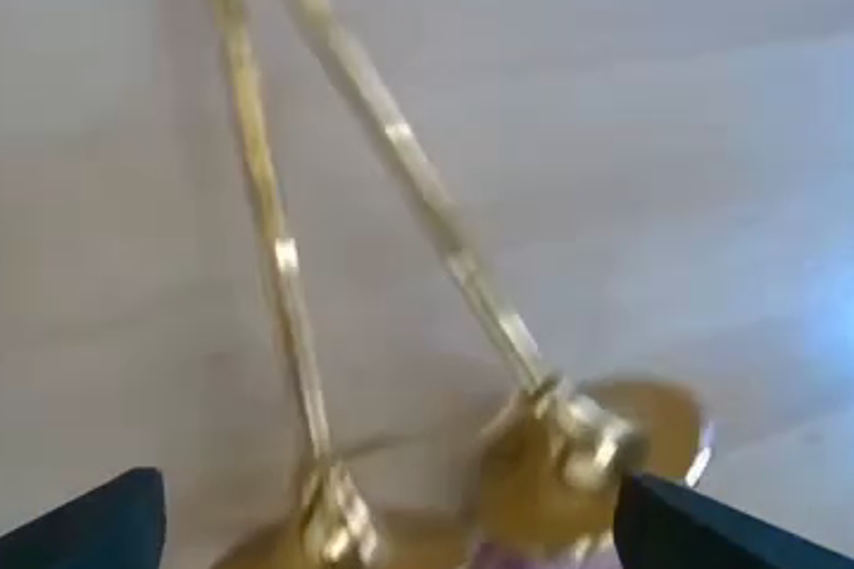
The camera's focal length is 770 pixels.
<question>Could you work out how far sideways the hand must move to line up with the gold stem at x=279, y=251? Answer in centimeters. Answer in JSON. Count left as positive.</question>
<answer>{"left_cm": 2.0}</answer>
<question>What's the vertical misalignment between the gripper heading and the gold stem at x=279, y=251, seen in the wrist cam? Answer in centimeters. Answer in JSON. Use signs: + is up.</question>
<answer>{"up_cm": 1.6}</answer>
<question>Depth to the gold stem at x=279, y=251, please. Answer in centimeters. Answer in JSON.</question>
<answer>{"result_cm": 20.1}</answer>
